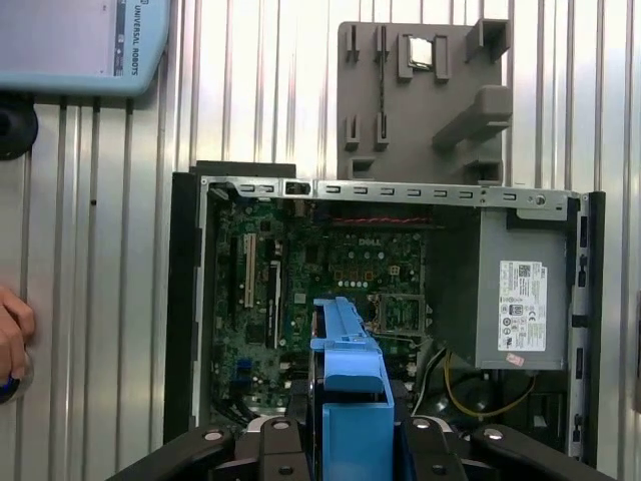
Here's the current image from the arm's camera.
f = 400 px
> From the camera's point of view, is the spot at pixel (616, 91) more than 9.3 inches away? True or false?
True
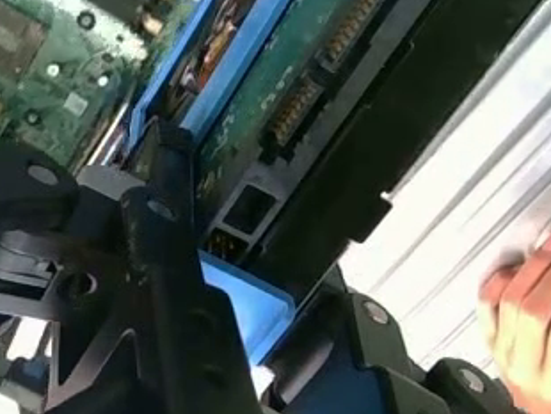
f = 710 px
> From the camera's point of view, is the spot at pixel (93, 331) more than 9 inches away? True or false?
False
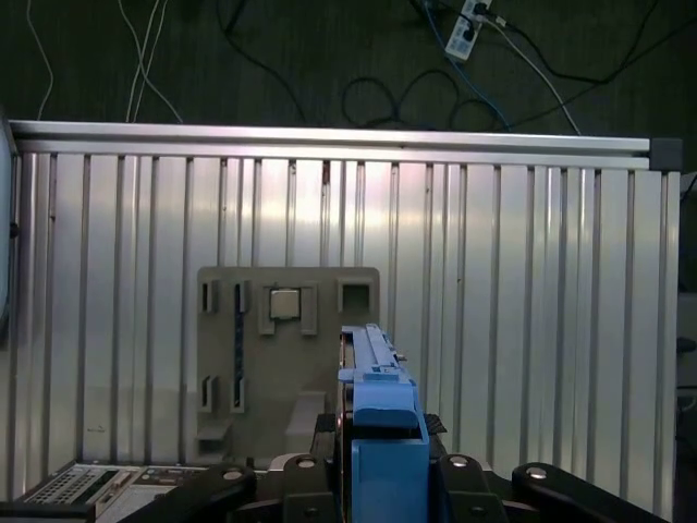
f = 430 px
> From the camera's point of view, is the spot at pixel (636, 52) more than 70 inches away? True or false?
False
